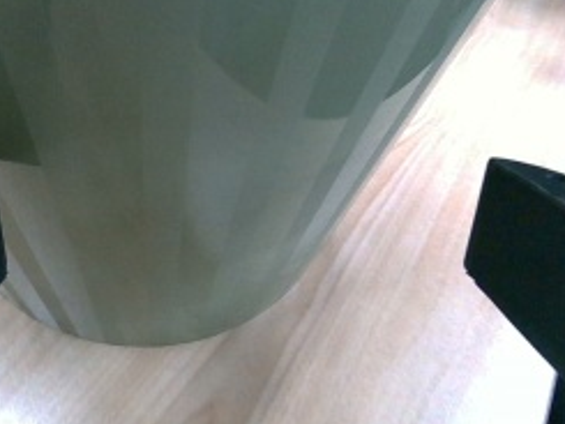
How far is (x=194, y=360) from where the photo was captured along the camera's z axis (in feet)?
0.59

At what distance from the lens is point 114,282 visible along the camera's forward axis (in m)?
0.13

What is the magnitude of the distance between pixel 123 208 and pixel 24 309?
0.09 m

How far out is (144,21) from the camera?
6.7 centimetres

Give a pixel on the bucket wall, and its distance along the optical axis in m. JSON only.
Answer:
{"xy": [181, 86], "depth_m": 0.078}

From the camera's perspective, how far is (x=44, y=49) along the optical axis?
0.225 feet

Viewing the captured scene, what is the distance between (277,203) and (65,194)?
0.05m

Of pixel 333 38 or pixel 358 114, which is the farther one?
pixel 358 114

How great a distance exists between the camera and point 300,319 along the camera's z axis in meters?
0.20

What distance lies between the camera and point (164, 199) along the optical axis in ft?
0.34

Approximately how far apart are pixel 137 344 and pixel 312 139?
0.363 feet

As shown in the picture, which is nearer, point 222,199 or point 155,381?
point 222,199

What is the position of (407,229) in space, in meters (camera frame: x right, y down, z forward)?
(0.054, 0.007, 0.235)

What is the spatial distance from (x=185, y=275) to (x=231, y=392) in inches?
2.46

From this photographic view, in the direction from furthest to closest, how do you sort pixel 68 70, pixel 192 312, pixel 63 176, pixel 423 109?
pixel 423 109, pixel 192 312, pixel 63 176, pixel 68 70

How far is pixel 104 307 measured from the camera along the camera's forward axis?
146mm

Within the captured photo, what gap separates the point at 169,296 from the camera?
0.14m

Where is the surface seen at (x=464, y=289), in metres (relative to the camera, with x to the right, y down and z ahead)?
(0.074, 0.032, 0.221)
